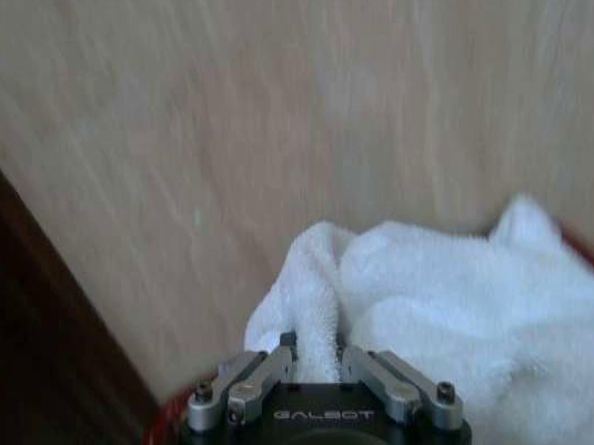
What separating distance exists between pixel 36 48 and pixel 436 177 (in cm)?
32.0

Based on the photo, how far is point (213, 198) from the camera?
30.6 centimetres

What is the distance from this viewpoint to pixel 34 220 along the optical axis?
0.291 m

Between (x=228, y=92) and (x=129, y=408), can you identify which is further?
(x=129, y=408)

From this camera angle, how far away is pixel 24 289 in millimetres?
290

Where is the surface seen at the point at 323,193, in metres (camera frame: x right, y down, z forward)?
(0.023, -0.019, 0.316)

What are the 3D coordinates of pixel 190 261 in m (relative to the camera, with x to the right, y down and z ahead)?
(-0.098, 0.027, 0.329)

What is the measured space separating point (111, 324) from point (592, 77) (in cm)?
45.9

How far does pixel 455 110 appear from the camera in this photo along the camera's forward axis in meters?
0.299

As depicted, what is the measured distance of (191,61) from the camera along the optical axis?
0.259 meters

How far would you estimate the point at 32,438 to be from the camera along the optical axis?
0.588 metres

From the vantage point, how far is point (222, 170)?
296mm

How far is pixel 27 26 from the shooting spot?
0.238 m

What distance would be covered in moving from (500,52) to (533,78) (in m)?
0.038

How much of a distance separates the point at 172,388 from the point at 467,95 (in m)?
0.360

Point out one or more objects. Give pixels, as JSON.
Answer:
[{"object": "towel", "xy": [455, 320]}]

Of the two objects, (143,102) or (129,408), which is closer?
(143,102)
